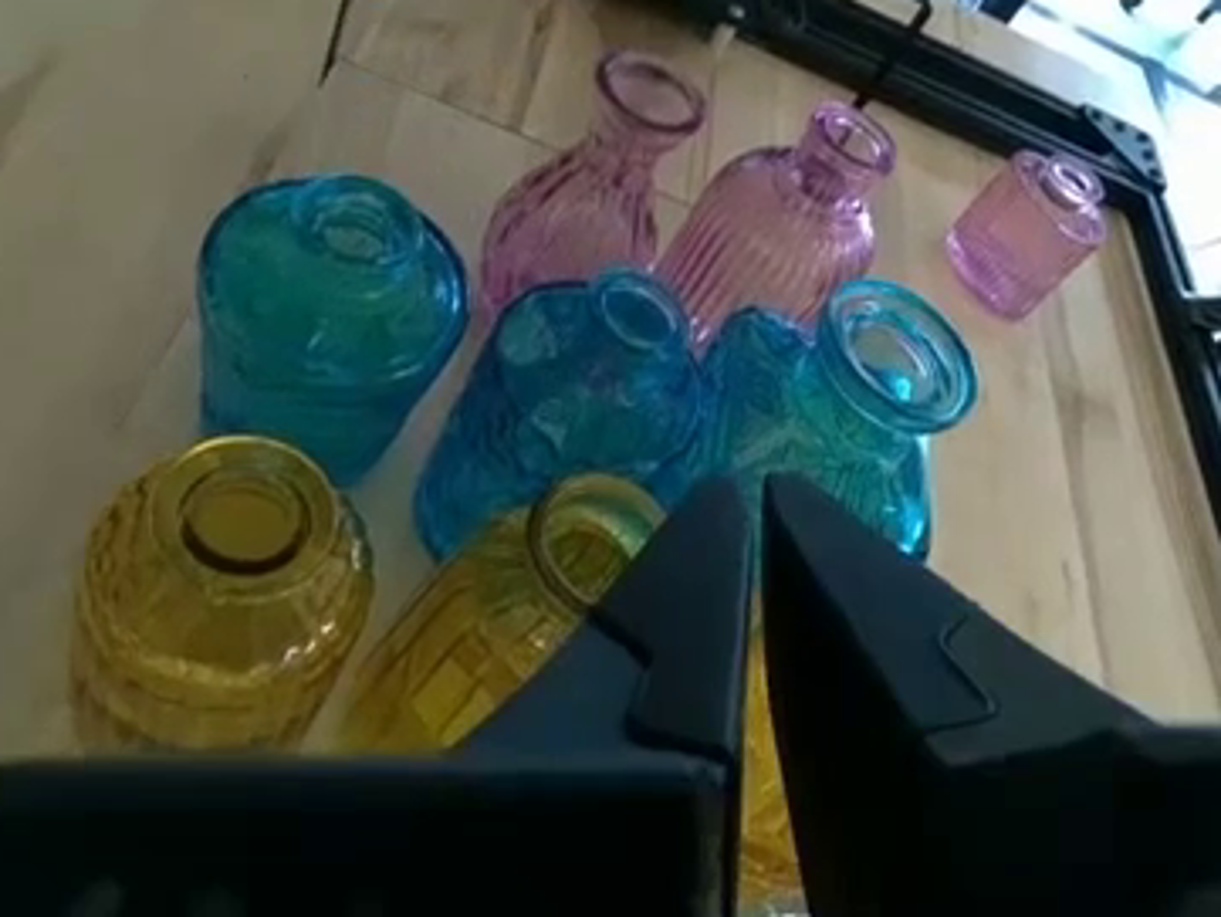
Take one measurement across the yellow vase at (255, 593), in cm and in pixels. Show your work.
Physical span ≈ 5.8 cm
Endpoints: (79, 593), (370, 593)
Apparent span = 370 - 79 = 291 px
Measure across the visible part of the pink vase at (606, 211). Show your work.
Physical span ≈ 4.5 cm
Endpoints: (545, 167), (654, 246)
Apparent span = √((654 - 545)² + (246 - 167)²) = 135 px
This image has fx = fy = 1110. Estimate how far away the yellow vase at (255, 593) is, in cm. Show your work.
Distance = focal length · physical span / apparent span = 1110 · 5.8 / 291 = 22.1 cm
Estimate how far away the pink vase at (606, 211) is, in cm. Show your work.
Distance = focal length · physical span / apparent span = 1110 · 4.5 / 135 = 37.0 cm
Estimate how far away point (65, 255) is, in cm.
39.8
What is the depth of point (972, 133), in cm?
72.4
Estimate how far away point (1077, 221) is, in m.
0.58
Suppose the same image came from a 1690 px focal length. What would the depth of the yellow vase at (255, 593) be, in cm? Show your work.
Distance = focal length · physical span / apparent span = 1690 · 5.8 / 291 = 33.7 cm
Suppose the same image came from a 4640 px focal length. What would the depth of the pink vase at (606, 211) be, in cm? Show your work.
Distance = focal length · physical span / apparent span = 4640 · 4.5 / 135 = 154.7 cm
